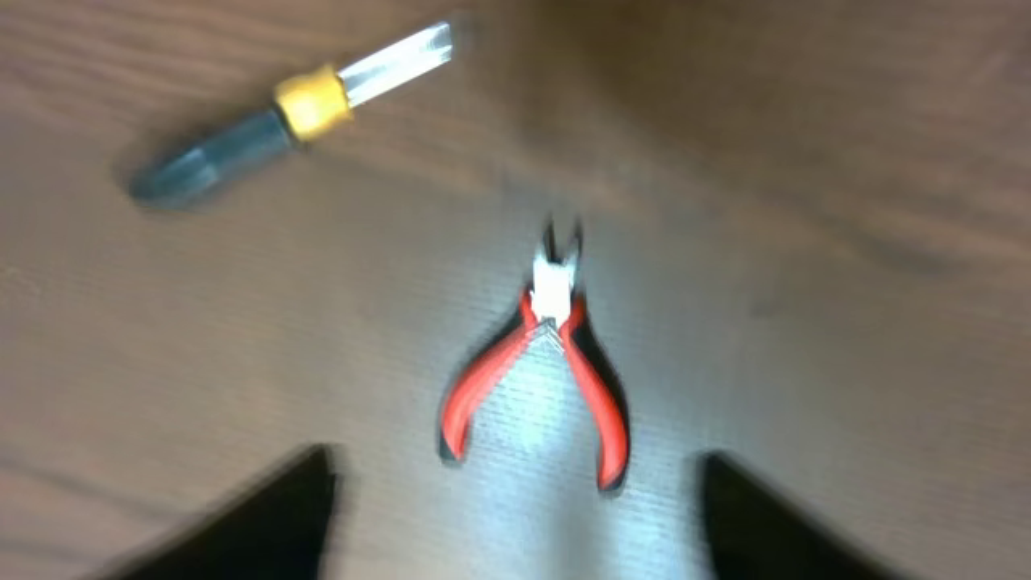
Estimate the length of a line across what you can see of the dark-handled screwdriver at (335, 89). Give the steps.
Real size ≈ 13.7 cm
Opposite edges: (134, 197), (450, 29)
Apparent size = √((450 - 134)² + (197 - 29)²) = 358 px
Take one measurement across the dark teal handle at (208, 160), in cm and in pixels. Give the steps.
Real size ≈ 1.6 cm
Opposite edges: (200, 144), (220, 183)
Apparent size = √((220 - 200)² + (183 - 144)²) = 44 px
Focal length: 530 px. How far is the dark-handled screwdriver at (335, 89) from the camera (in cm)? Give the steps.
Distance = focal length × real size / apparent size = 530 × 13.7 / 358 = 20.3 cm
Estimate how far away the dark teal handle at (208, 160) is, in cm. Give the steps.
Distance = focal length × real size / apparent size = 530 × 1.6 / 44 = 19.3 cm
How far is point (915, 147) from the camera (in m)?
0.171
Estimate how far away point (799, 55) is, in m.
0.168
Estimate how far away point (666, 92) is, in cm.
17.7
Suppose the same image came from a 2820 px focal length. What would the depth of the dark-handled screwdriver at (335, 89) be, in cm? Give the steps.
Distance = focal length × real size / apparent size = 2820 × 13.7 / 358 = 107.9 cm
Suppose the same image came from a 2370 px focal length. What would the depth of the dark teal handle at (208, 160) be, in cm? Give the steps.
Distance = focal length × real size / apparent size = 2370 × 1.6 / 44 = 86.2 cm
